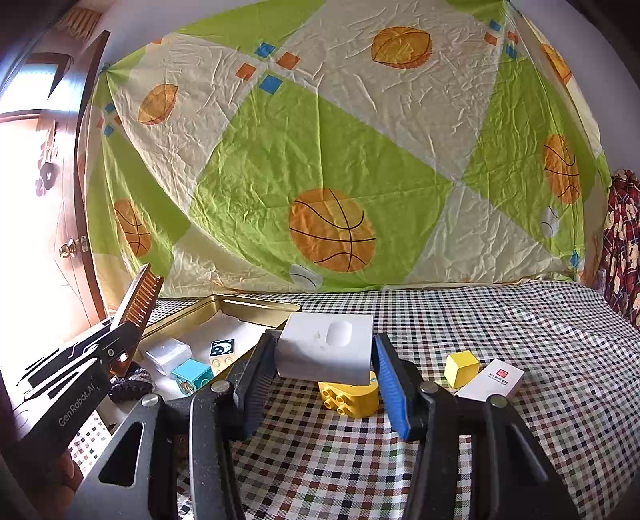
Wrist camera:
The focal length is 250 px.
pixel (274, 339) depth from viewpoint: 11.5 centimeters
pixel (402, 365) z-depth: 8.7 centimeters
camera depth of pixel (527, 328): 26.7 centimeters
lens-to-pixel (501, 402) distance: 5.7 centimeters
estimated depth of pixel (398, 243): 42.7 centimeters
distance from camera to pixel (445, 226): 40.4 centimeters
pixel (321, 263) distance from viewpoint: 46.2 centimeters
